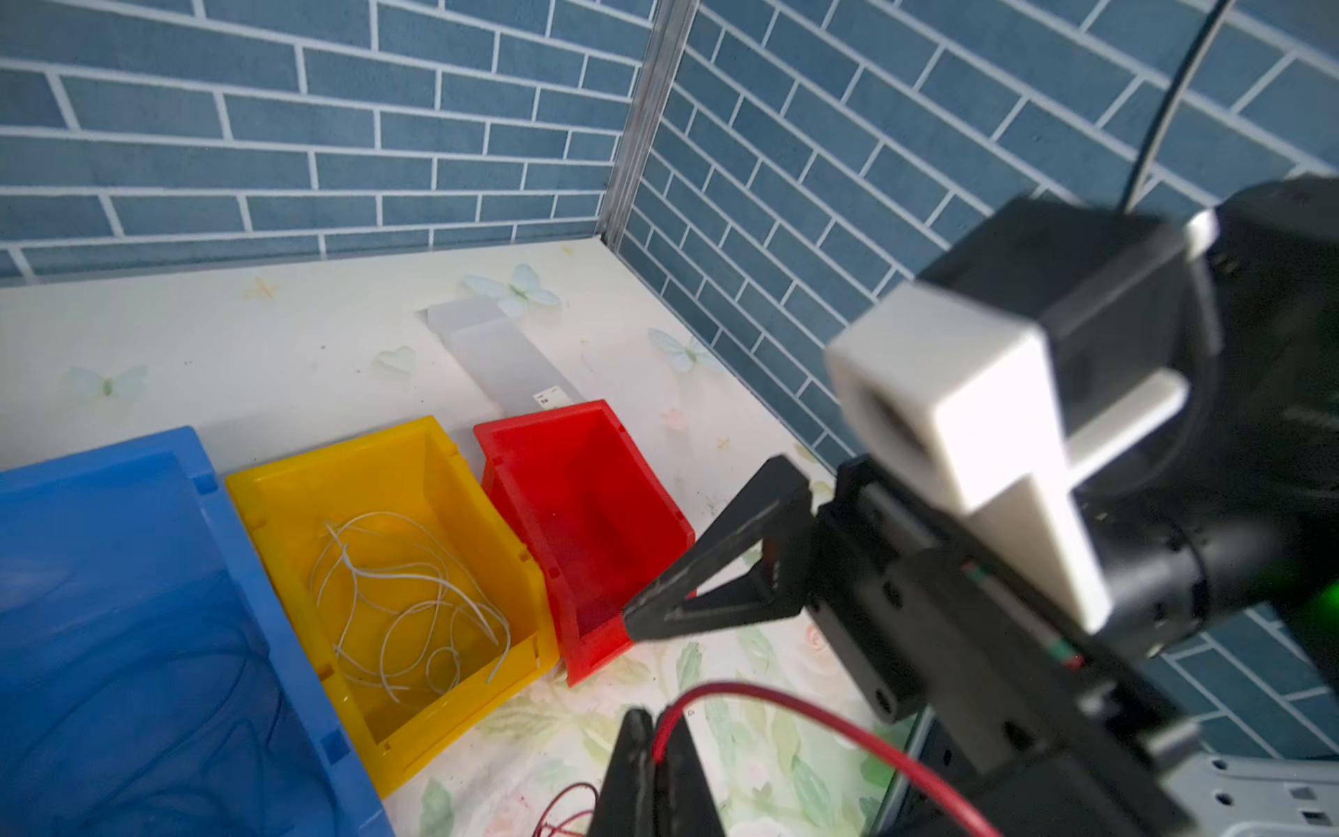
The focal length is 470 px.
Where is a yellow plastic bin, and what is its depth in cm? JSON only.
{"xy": [402, 469], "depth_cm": 33.2}
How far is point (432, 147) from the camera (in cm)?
51.5
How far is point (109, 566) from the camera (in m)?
0.241
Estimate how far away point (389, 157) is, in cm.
49.4
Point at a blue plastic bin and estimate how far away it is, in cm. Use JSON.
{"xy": [169, 725], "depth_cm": 24.6}
